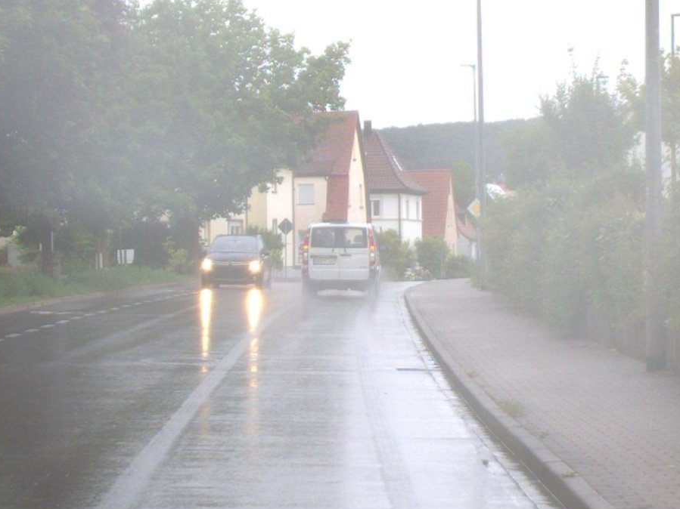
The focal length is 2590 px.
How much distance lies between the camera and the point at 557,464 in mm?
16457

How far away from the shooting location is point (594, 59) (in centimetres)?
6743

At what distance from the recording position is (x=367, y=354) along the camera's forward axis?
2456 inches

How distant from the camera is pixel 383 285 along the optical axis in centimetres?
6239

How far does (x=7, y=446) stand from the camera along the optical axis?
172ft

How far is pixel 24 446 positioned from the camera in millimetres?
52292

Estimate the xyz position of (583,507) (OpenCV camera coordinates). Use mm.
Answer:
(1382, 1434, 14743)

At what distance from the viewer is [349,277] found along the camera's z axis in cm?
6239

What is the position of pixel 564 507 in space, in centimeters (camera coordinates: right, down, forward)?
(129, 144, 1485)

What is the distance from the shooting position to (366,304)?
62398 millimetres

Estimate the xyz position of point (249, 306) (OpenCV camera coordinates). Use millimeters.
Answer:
(-2671, 1532, 76987)

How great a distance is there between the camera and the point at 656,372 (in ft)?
84.6
